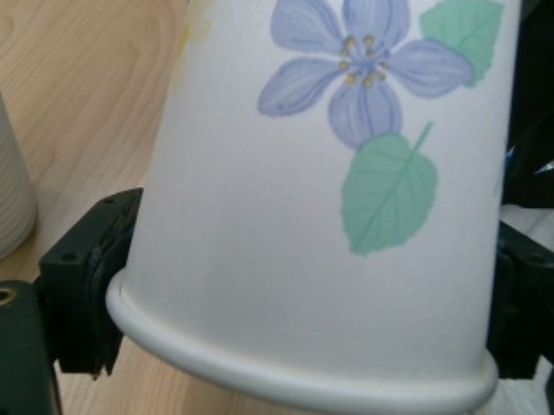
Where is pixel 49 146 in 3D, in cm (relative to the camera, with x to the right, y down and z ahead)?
(-14.7, -4.0, 23.3)

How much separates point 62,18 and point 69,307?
0.342 m

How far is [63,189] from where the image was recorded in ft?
0.716

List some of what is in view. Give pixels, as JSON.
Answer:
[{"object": "cup", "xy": [325, 198]}]

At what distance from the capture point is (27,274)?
184mm

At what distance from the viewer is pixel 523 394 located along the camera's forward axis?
0.200 m

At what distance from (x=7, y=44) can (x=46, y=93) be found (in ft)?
0.209

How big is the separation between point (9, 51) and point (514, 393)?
15.36 inches

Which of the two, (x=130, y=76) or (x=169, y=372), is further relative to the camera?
(x=130, y=76)

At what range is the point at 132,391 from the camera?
17.1cm

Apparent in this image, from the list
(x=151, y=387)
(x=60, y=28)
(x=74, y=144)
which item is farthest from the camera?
(x=60, y=28)

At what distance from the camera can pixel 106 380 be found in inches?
6.69

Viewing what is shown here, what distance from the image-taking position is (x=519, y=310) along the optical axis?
66mm

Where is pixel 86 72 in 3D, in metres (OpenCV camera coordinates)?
(-0.147, -0.104, 0.280)

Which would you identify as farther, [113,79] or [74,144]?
[113,79]

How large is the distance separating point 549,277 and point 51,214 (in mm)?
224

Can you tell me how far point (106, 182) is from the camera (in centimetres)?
23.0

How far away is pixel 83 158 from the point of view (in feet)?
0.770
